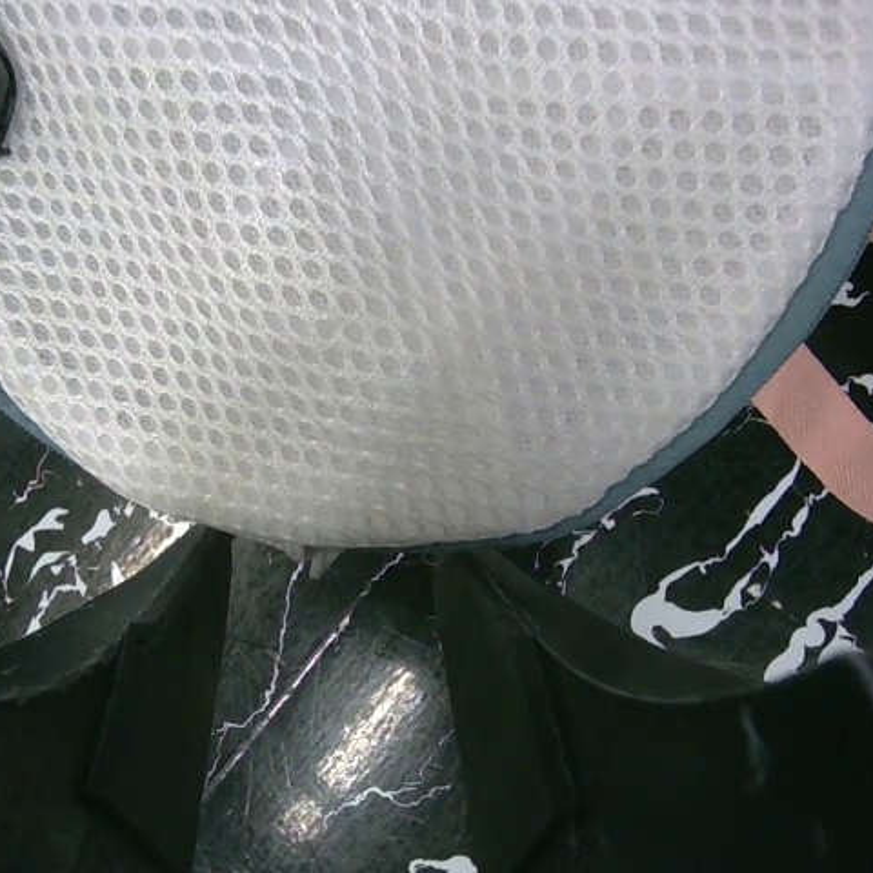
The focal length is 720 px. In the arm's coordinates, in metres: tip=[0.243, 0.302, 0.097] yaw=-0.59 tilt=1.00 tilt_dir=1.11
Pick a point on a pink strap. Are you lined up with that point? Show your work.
Pink strap: pixel (810, 410)
Where the gripper would land if lowered vertically: (326, 537)
Error right in the picture ≈ 0.129 m
Error up in the picture ≈ 0.036 m
Picture right, in the arm's axes = (cos(yaw), sin(yaw)) = (cos(-0.59), sin(-0.59)) = (0.831, -0.556)
Picture up, in the arm's axes = (-sin(yaw), cos(yaw)) = (0.556, 0.831)
Move = error right · picture right + error up · picture up = 0.129 · (0.831, -0.556) + 0.036 · (0.556, 0.831) = (0.127, -0.042) m
Goal = tip + move = (0.243, 0.302) + (0.127, -0.042) = (0.370, 0.260) m
Distance to move = √(0.127² + (-0.042)²) = 0.134 m
Lined up (within 0.02 m)? 0.134 ≥ 0.02, so no
